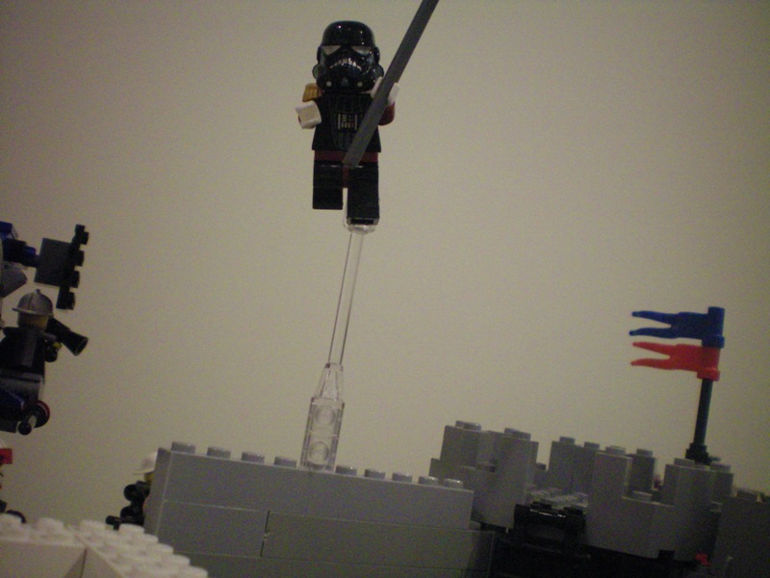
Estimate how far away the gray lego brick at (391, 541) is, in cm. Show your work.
Endpoints: (262, 539), (490, 557)
Real size ≈ 5.4 cm
Apparent size = √((490 − 262)² + (557 − 539)²) = 229 px
Focal length ≈ 840 px
Depth = focal length × real size / apparent size = 840 × 5.4 / 229 = 19.8 cm
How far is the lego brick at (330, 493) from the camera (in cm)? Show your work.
Endpoints: (151, 491), (471, 491)
Real size ≈ 7.3 cm
Apparent size = 471 − 151 = 320 px
Depth = focal length × real size / apparent size = 840 × 7.3 / 320 = 19.2 cm
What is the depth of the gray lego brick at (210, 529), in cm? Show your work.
Endpoints: (155, 525), (264, 536)
Real size ≈ 2.3 cm
Apparent size = √((264 − 155)² + (536 − 525)²) = 110 px
Depth = focal length × real size / apparent size = 840 × 2.3 / 110 = 17.6 cm
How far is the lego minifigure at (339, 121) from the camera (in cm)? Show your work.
Endpoints: (355, 21), (349, 226)
Real size ≈ 4.6 cm
Apparent size = √((355 − 349)² + (226 − 21)²) = 205 px
Depth = focal length × real size / apparent size = 840 × 4.6 / 205 = 18.8 cm
